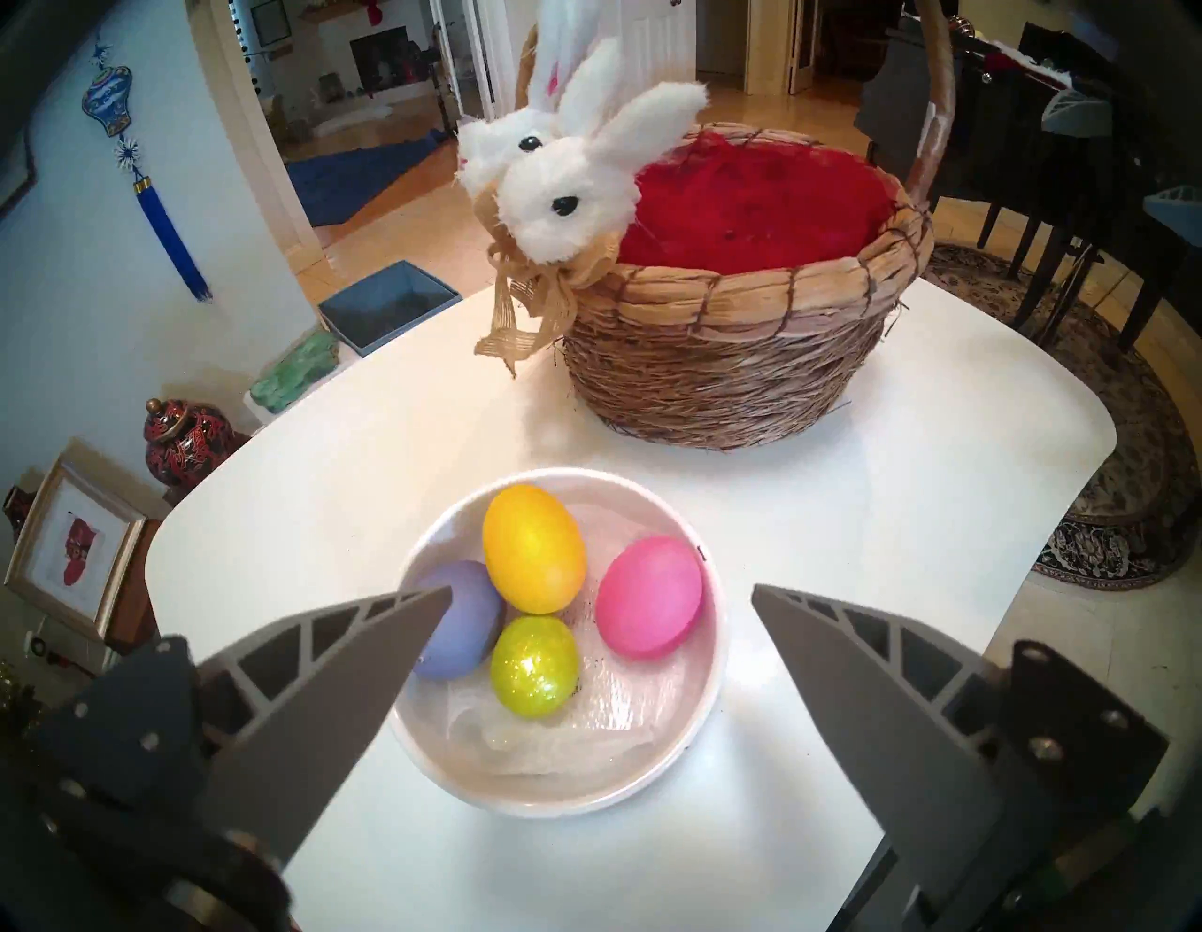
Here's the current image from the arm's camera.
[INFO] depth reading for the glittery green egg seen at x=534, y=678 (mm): 161
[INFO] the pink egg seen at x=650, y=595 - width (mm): 40
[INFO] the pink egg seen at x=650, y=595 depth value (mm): 173
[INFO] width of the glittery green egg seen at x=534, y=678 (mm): 34
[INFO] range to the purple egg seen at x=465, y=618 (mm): 169
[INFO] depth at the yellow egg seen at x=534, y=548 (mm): 175
